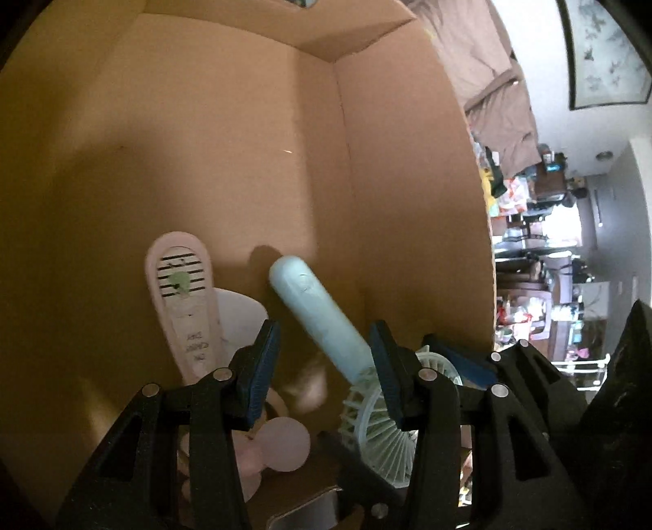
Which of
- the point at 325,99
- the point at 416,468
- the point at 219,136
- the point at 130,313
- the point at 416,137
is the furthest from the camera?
the point at 325,99

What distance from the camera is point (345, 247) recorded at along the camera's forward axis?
209 mm

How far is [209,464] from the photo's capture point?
41 millimetres

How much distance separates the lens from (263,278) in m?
0.161

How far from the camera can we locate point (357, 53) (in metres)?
0.202

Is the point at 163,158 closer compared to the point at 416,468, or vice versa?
the point at 416,468

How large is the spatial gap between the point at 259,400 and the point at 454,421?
65 mm

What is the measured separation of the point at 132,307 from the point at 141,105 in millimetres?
124

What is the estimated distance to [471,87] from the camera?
0.653 m

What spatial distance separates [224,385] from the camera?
71 mm

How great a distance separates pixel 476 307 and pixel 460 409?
0.356 ft

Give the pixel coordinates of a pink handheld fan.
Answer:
(184, 302)

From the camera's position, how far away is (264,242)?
0.163 metres

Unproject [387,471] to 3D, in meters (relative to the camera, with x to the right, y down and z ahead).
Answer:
(0.028, 0.095, 0.085)

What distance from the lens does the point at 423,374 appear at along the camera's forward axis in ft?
0.256

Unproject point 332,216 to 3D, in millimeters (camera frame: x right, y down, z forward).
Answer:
(5, -39, 201)

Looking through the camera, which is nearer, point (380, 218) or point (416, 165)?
point (416, 165)

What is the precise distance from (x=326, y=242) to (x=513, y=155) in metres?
1.802
